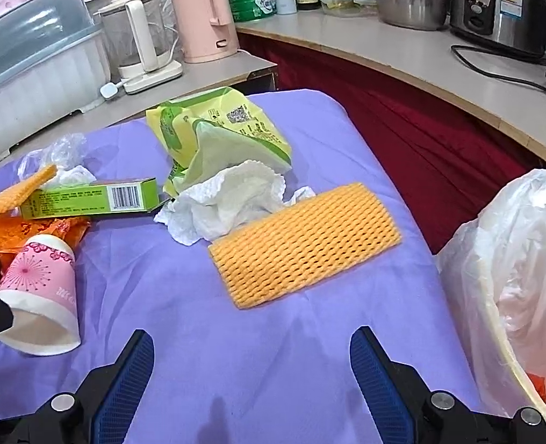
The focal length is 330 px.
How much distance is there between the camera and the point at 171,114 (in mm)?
285

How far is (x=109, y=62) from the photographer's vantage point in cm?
64.9

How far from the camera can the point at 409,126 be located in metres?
0.540

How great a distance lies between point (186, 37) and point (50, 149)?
53.4 centimetres

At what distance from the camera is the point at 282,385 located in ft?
0.591

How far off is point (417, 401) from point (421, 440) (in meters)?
0.013

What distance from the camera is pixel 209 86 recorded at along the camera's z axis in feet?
2.022

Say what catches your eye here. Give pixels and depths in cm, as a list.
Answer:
- counter [438, 62]: 45.5 cm

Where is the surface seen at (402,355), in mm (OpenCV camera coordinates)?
(83, 82, 187)

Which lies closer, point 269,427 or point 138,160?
point 269,427

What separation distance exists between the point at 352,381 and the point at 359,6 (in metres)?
0.868

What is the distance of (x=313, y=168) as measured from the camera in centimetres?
32.7

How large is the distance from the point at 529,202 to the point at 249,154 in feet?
0.824

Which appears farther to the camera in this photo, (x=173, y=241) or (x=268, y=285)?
(x=173, y=241)

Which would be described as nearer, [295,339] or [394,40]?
[295,339]

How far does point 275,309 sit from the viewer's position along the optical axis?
21.9 cm

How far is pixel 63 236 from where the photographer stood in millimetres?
254

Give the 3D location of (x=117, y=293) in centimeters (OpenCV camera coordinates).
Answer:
(-12.1, 5.5, 23.7)
